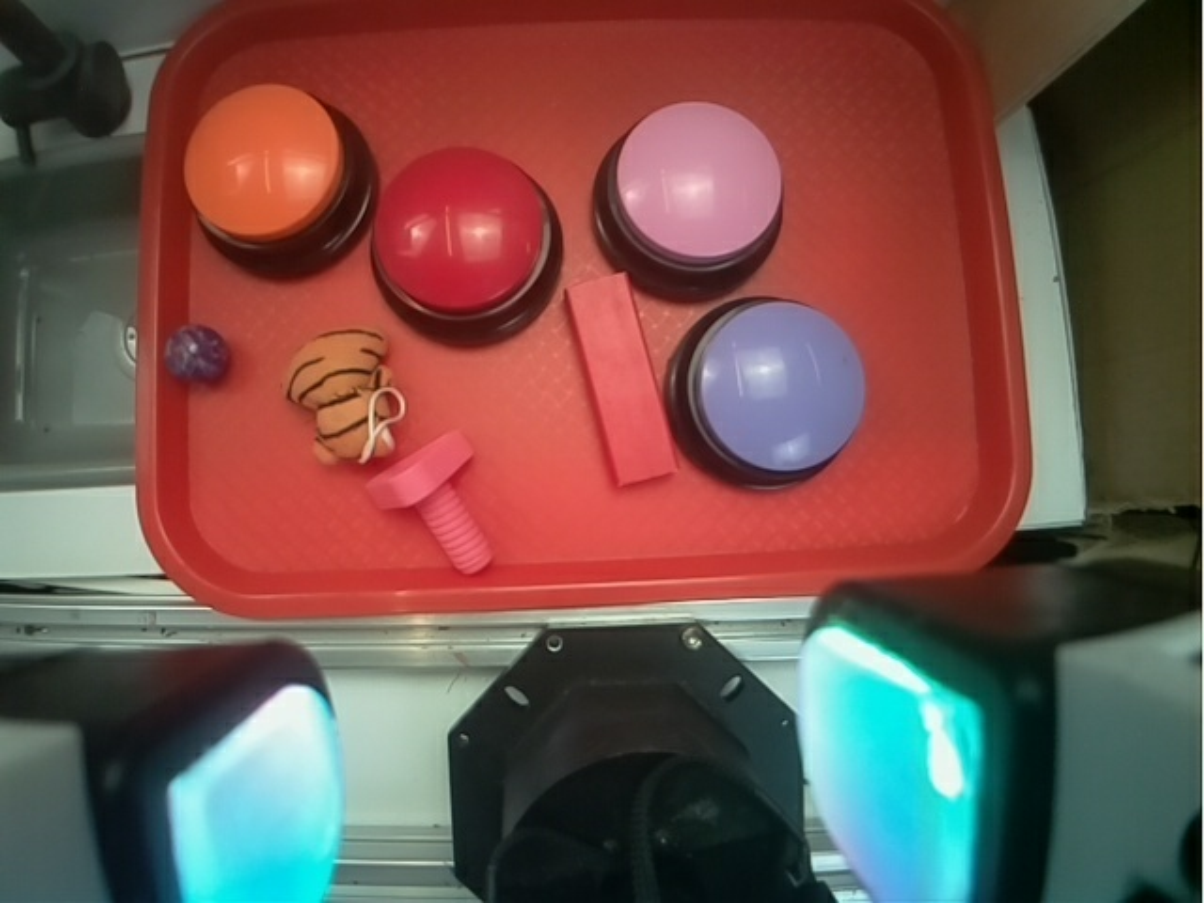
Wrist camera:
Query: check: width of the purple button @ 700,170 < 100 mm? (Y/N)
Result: Y
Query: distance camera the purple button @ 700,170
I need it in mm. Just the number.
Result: 256
